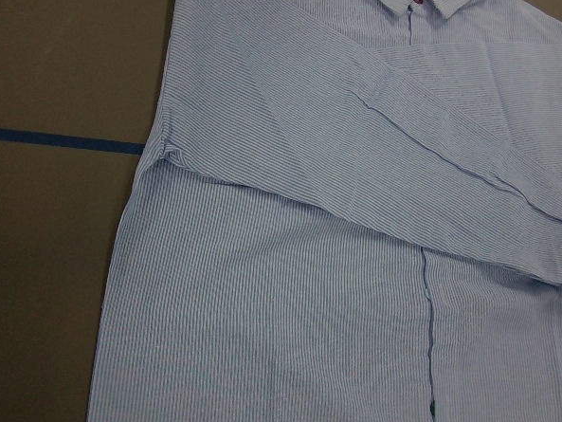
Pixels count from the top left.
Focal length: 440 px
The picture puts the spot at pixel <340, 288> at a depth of 15 in.
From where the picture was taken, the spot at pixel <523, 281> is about 16 in away.
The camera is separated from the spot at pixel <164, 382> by 13 in.
